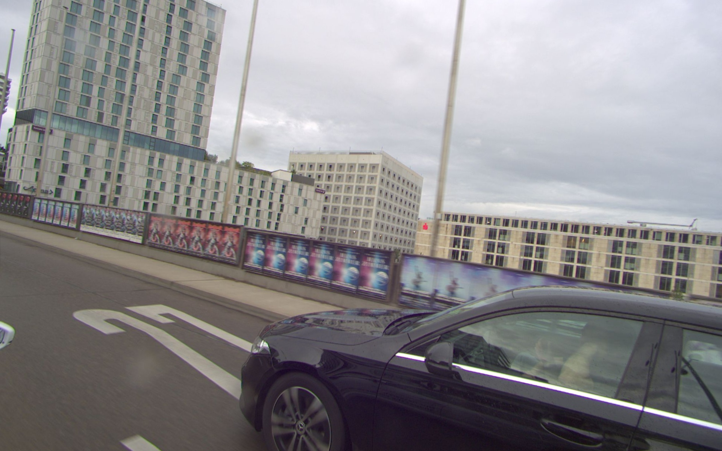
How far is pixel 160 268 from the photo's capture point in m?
9.16

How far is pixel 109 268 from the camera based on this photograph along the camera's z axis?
28.5 feet

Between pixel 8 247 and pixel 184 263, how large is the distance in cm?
527

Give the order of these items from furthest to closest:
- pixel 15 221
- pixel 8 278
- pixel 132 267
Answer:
1. pixel 15 221
2. pixel 132 267
3. pixel 8 278

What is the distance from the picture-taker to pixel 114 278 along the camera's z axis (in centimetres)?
782

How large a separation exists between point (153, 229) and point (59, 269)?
260cm

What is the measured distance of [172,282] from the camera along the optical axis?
7.51m

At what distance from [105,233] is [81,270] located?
3.87 metres

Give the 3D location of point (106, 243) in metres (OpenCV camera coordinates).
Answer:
(-8.09, 0.23, 11.74)

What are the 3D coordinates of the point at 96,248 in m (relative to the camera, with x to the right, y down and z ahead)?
(-8.19, 0.37, 11.41)

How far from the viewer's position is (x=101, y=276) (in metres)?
7.81

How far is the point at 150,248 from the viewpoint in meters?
10.6

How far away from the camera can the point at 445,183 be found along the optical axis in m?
6.83

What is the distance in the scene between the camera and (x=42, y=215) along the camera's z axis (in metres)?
14.0

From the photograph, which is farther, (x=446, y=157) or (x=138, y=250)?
(x=138, y=250)

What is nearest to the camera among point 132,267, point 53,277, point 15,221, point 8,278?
point 8,278

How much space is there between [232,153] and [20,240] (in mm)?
7533

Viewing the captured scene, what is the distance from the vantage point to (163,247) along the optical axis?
10112 mm

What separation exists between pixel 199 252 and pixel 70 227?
7007mm

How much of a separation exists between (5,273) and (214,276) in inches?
148

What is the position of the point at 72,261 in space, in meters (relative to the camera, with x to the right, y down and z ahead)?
(-7.28, 0.63, 9.30)

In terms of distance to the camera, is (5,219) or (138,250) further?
(5,219)

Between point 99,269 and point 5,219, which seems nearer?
point 99,269
